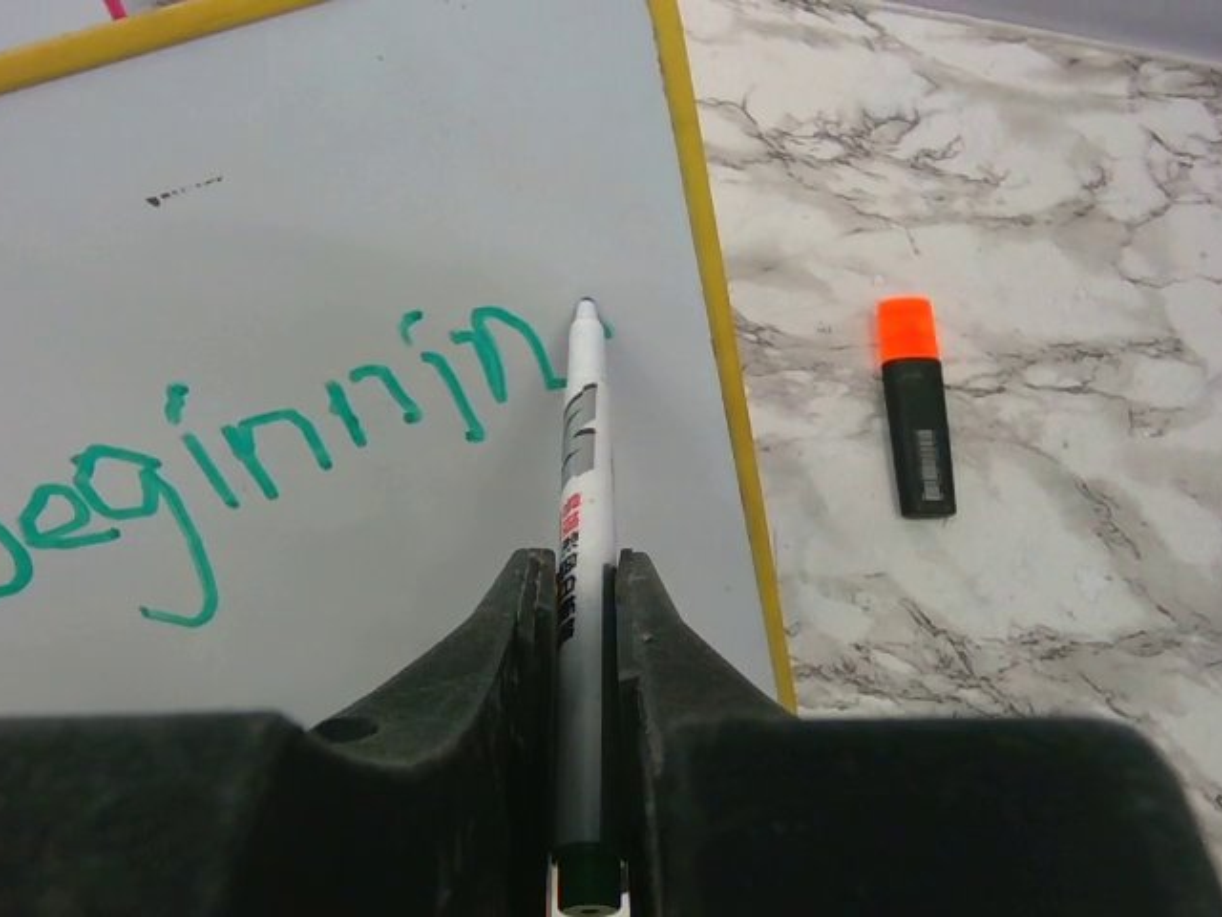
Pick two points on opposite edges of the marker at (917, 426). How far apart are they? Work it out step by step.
True span ≈ 10.6 cm
Opposite edges: (902, 297), (929, 516)
Apparent span = √((929 - 902)² + (516 - 297)²) = 221 px
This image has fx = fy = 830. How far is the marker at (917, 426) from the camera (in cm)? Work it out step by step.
Distance from the camera = focal length · true span / apparent span = 830 · 10.6 / 221 = 39.8 cm
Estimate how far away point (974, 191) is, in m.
0.434
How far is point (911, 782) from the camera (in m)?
0.032
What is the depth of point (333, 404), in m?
0.190
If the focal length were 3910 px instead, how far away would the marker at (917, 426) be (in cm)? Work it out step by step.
Distance from the camera = focal length · true span / apparent span = 3910 · 10.6 / 221 = 187.5 cm
